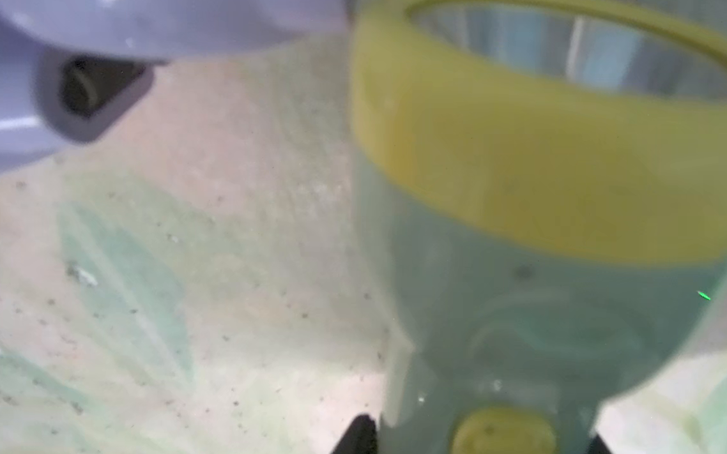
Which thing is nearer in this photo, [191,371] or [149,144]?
[149,144]

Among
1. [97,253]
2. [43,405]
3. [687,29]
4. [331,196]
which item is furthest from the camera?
[43,405]

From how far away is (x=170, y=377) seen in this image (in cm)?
13.0

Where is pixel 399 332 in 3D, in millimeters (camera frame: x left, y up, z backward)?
(-6, -14, -65)

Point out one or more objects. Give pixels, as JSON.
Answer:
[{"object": "pale green flashlight", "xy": [557, 251]}]

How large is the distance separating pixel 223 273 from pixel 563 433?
0.075 metres

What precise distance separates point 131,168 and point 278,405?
68mm

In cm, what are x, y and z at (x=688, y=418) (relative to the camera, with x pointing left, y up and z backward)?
(-8.3, -4.6, -10.0)

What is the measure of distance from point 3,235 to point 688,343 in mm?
152

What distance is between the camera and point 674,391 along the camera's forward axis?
9.6cm

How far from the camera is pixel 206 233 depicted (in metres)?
0.100

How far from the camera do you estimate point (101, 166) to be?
0.095 meters

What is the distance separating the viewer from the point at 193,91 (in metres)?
0.081

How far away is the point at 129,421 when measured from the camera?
146 millimetres

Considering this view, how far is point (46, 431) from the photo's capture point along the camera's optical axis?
156 mm

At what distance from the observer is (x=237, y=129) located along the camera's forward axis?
0.084m

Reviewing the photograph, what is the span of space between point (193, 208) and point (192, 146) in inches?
0.54

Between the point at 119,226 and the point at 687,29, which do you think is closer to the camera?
the point at 687,29
